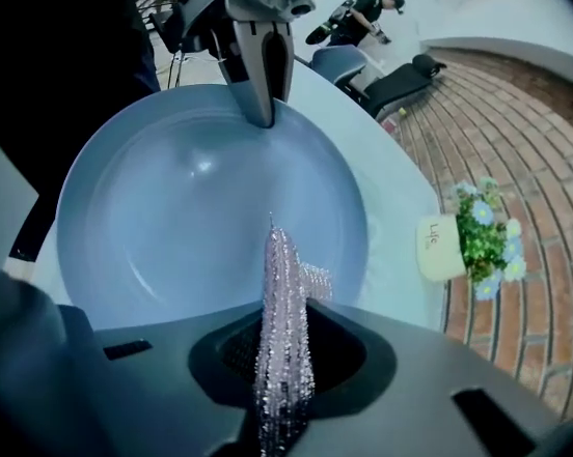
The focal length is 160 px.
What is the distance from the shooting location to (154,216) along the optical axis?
101 millimetres

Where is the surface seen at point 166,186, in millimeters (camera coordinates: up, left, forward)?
(34, 97, 109)

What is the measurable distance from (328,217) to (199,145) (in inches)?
5.48

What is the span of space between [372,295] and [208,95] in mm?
271

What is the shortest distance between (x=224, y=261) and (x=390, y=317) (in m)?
0.210

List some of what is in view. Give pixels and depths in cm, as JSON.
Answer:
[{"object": "scrubber", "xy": [281, 273], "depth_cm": 9.3}]

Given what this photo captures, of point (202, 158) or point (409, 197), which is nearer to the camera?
point (202, 158)

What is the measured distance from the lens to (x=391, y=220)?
8.52 inches

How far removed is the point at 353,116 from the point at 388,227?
240 mm

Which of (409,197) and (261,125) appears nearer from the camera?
(261,125)

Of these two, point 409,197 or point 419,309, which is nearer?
point 419,309

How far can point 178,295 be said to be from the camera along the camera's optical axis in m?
0.096

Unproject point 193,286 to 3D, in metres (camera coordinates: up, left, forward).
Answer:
(-0.042, 0.067, 0.102)

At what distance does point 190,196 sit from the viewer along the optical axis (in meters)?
0.116

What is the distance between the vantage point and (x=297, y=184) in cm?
15.6

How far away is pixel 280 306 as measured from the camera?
0.254ft

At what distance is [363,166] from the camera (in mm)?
224

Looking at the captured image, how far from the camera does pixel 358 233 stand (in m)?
0.136
